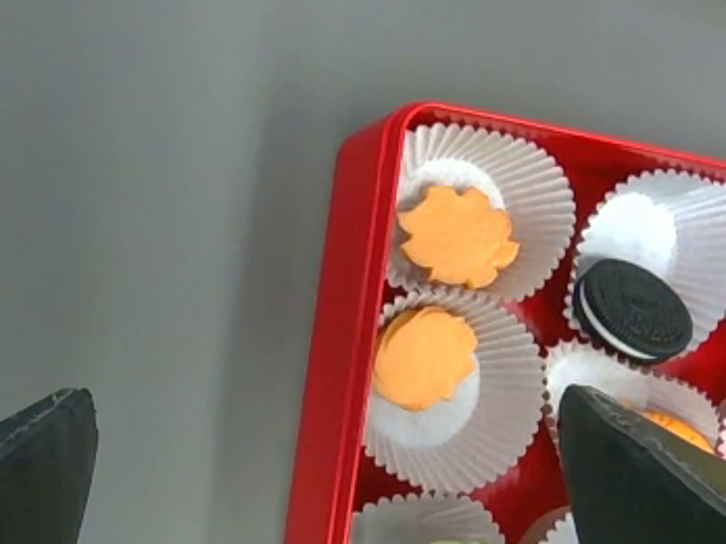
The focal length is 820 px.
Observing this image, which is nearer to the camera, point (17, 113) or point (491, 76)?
point (17, 113)

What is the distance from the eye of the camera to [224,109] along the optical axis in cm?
29.5

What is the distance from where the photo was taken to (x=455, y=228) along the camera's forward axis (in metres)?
0.30

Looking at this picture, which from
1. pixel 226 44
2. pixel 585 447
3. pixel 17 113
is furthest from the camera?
pixel 226 44

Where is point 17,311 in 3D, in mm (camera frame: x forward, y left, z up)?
(273, 119, -14)

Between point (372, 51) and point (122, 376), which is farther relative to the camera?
point (372, 51)

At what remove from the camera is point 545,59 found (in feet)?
1.10

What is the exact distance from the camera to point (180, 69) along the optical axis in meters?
0.29

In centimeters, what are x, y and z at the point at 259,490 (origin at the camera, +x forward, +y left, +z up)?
(29.9, 3.9, -8.2)

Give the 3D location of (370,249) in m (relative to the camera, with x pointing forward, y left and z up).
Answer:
(0.258, -0.002, 0.007)

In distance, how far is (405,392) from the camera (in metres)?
0.30

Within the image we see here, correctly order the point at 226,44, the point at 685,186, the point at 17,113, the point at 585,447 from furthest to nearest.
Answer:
the point at 685,186, the point at 226,44, the point at 17,113, the point at 585,447

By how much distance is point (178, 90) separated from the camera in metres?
0.29

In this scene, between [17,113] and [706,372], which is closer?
[17,113]

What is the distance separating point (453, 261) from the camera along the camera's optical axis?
0.980 feet

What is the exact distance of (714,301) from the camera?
12.95 inches

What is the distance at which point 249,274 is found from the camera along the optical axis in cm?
29.8

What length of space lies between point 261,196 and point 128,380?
8.2 centimetres

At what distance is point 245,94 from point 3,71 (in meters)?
0.08

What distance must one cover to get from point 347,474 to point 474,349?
0.268 ft

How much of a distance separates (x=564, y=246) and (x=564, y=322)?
4.5cm

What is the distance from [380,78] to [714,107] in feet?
0.50

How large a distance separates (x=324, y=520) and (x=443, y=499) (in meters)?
0.05
